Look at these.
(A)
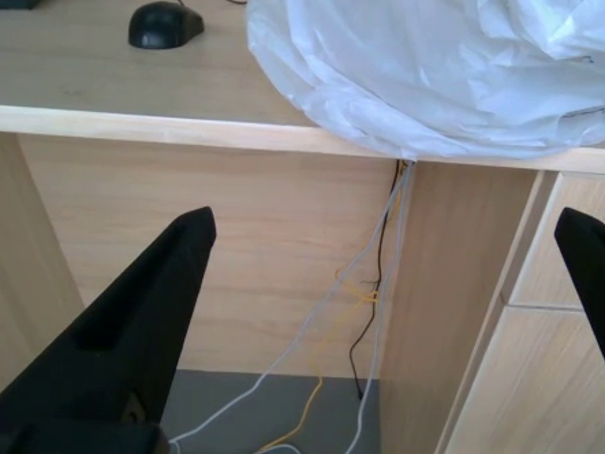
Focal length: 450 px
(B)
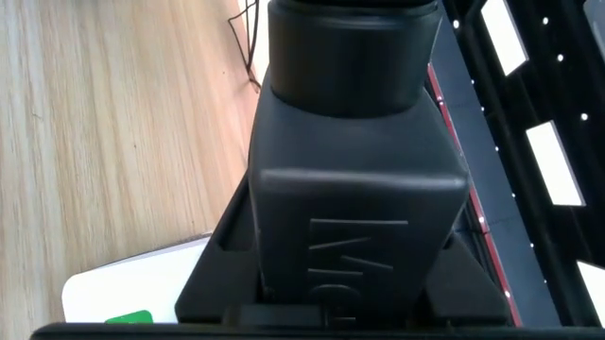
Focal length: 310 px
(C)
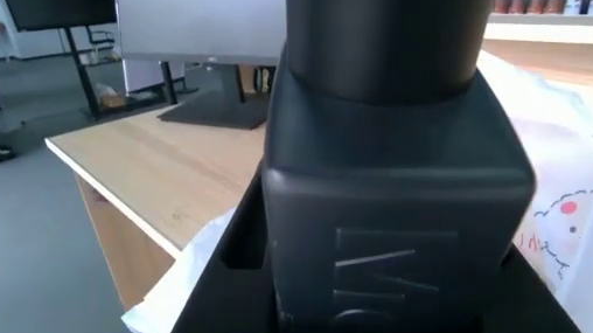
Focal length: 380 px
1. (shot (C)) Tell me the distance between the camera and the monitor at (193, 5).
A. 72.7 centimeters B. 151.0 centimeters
A
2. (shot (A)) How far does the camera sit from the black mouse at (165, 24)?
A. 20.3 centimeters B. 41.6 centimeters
B
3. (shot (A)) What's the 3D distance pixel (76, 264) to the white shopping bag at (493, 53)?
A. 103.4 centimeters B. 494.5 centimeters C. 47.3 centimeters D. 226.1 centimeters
A
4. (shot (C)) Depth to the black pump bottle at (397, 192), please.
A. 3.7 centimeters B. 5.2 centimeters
B
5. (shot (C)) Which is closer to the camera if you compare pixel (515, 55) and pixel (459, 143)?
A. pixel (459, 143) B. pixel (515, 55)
A
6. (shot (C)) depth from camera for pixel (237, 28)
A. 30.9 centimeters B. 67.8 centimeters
B
